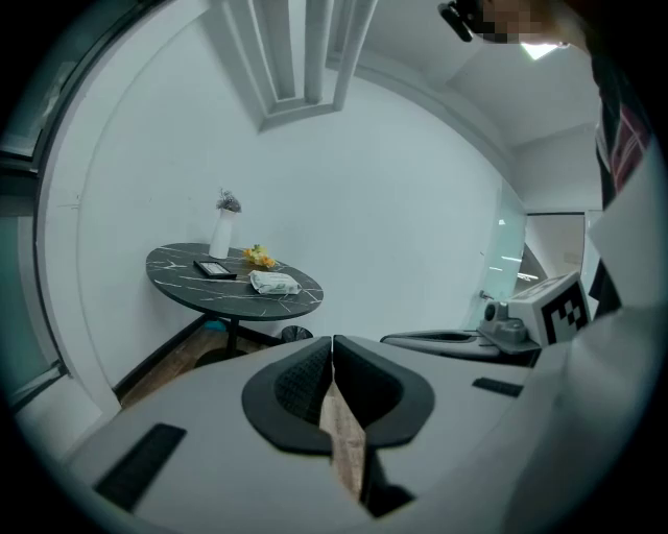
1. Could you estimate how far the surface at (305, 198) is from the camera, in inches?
Depth: 41.3in.
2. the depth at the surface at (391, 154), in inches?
The camera is 41.3in from the surface at (391, 154).
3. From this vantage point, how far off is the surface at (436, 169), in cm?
Somewhere near 109.7cm.
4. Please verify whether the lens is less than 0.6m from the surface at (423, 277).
No
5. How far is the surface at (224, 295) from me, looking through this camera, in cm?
Its depth is about 39.7cm.
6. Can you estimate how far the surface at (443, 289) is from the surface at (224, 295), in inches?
Roughly 62.7in.
